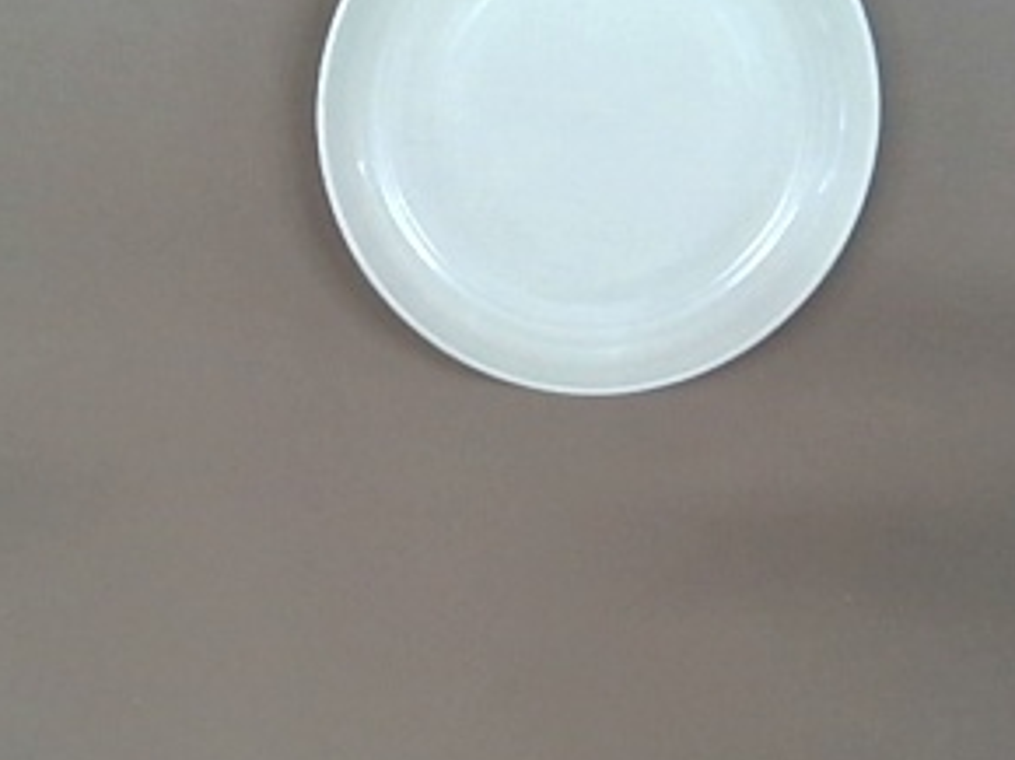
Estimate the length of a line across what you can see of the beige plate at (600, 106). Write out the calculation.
Actual size: about 19.9 cm
Edge pixels: (316, 112), (880, 112)
Apparent size = 880 - 316 = 564 px
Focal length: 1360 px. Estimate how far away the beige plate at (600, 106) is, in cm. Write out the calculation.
Depth = focal length * actual size / apparent size = 1360 * 19.9 / 564 = 48.0 cm
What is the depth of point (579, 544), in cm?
55.0
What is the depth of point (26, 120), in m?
0.505
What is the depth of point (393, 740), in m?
0.578
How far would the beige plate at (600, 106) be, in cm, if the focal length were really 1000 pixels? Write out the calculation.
Depth = focal length * actual size / apparent size = 1000 * 19.9 / 564 = 35.3 cm
